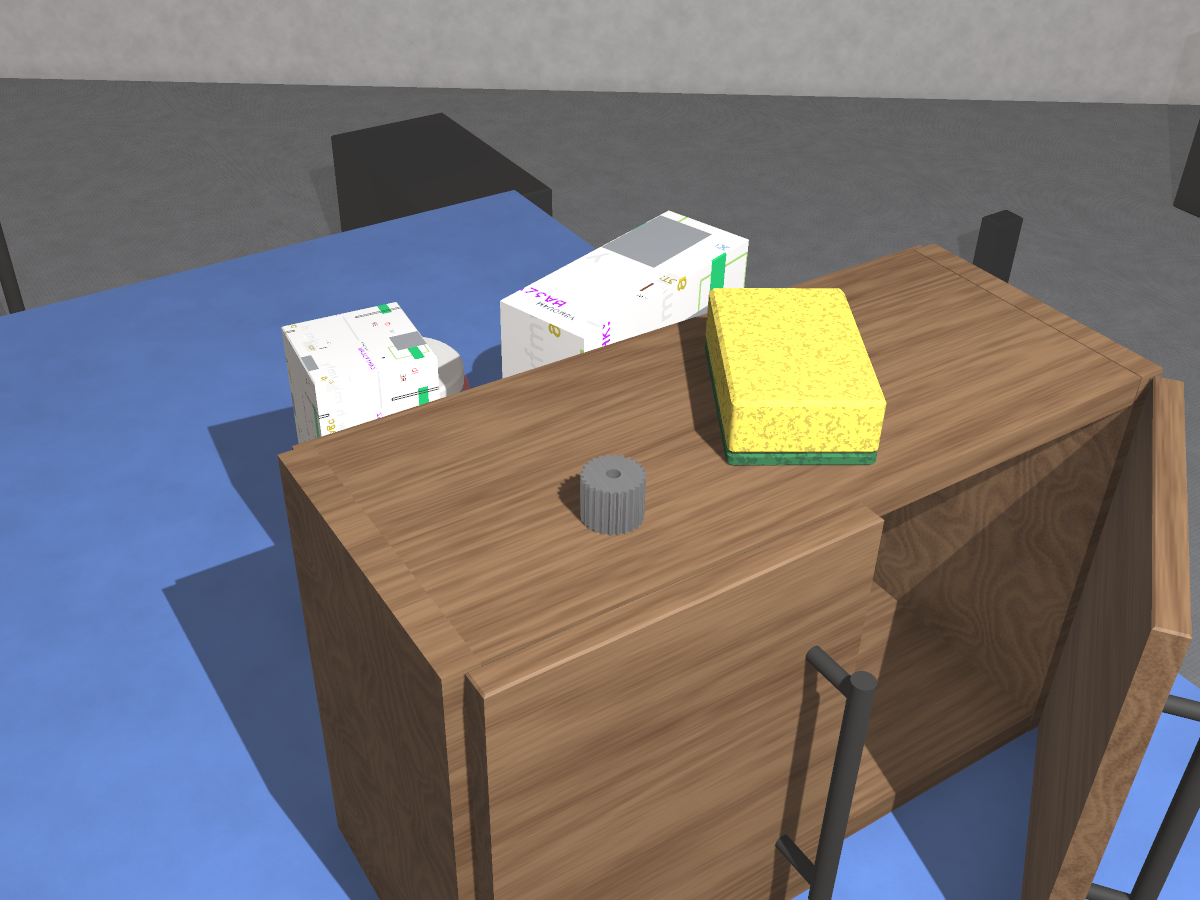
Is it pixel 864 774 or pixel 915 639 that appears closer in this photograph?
pixel 864 774

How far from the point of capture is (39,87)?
153.73 inches

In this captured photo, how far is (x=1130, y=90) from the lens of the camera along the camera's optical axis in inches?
155.44

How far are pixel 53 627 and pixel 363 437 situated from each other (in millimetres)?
376

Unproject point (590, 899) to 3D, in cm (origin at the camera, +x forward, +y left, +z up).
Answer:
(54.2, 0.4, -19.3)

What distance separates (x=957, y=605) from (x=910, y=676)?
0.172 ft

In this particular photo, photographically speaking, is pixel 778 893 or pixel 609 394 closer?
pixel 609 394

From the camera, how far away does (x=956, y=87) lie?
12.956ft

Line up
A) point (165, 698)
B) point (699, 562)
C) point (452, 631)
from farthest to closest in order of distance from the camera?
point (165, 698) → point (699, 562) → point (452, 631)

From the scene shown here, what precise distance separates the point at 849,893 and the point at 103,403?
694mm

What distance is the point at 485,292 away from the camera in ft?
3.86

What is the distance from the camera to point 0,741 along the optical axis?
0.73m

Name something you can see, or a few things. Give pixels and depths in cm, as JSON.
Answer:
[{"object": "gear", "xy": [612, 494], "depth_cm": 49.1}]

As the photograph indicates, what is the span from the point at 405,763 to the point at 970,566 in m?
0.39

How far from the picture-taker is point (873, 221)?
3.25 meters

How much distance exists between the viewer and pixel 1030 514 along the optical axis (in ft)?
2.29

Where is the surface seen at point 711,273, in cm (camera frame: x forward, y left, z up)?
(74.6, -6.6, 10.4)

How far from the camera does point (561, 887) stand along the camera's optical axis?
1.719 feet
